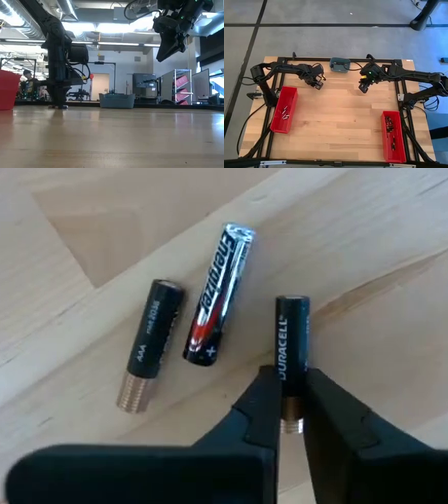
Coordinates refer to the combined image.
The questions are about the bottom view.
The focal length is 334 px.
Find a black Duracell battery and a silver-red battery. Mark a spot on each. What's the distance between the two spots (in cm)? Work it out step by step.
Black Duracell battery: at (292, 343), depth ≈ 9.7 cm
Silver-red battery: at (220, 292), depth ≈ 9.5 cm
Difference across the image ≈ 2.5 cm
Depth difference = 9.7 - 9.5 = 0.2 cm
Distance = sqrt(difference across the image^2 + depth difference^2) = sqrt(2.5^2 + 0.2^2) = 2.5 cm
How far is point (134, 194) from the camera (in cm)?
9.7
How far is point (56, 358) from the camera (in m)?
0.109
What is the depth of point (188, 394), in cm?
10.9
